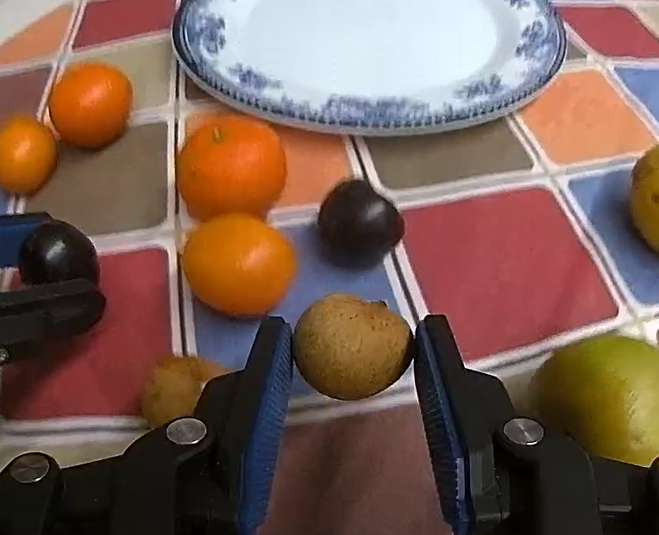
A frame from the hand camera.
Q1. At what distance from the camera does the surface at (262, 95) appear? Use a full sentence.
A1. The surface at (262, 95) has a depth from the camera of 224 mm.

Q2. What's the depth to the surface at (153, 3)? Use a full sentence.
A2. The camera is separated from the surface at (153, 3) by 306 mm.

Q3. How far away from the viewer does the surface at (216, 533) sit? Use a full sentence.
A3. The surface at (216, 533) has a depth from the camera of 67 mm.

